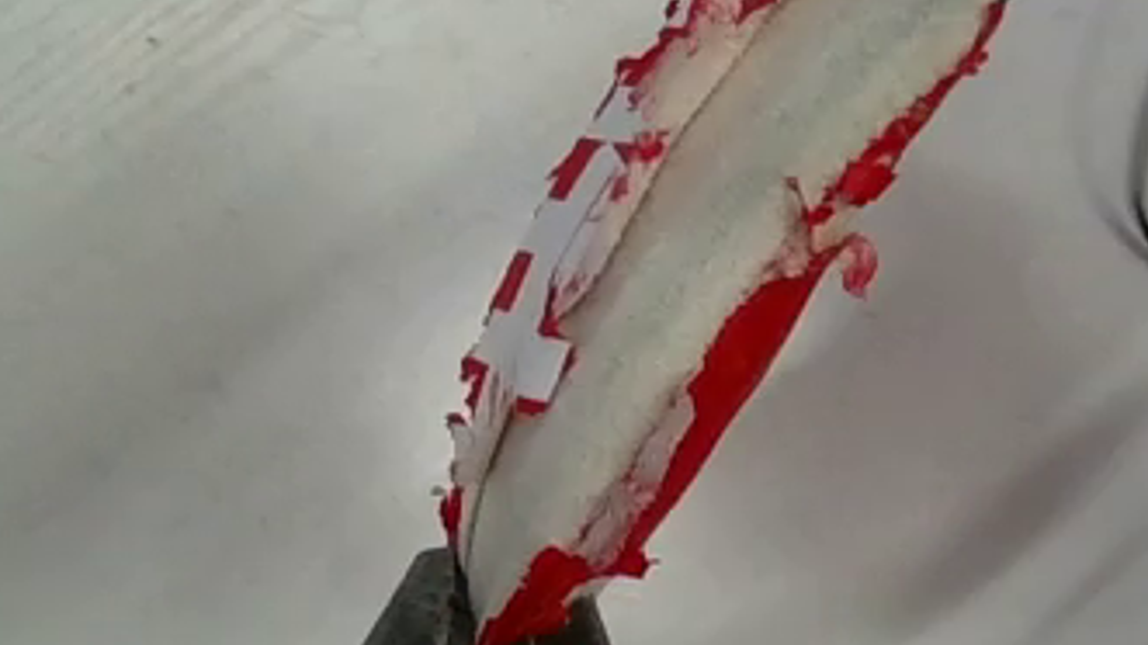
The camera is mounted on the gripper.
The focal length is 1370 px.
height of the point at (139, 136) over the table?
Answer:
0.000 meters
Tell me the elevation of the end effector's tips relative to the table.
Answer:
0.106 meters
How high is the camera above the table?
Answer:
0.245 meters
